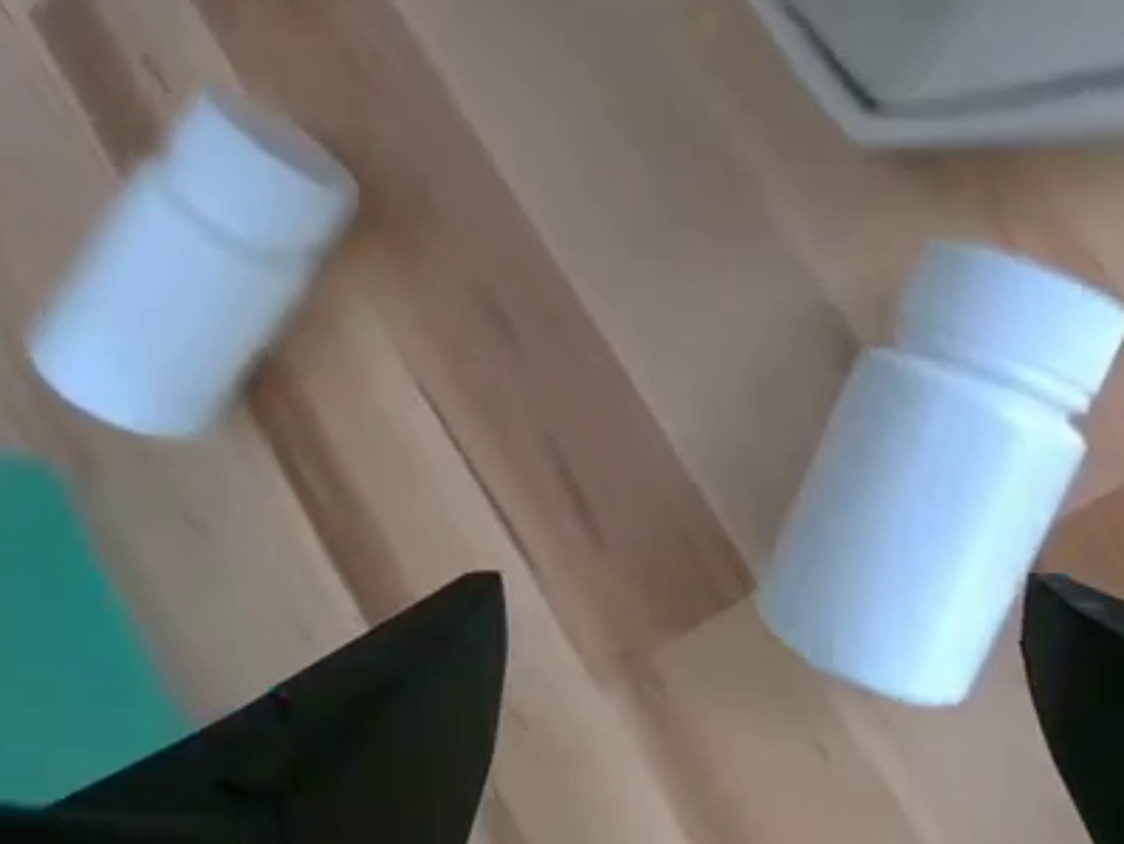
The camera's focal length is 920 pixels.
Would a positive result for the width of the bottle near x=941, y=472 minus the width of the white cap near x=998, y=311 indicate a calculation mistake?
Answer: No.
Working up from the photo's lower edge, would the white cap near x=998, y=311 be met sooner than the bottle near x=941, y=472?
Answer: No.
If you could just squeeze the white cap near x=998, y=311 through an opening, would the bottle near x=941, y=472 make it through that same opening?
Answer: No.
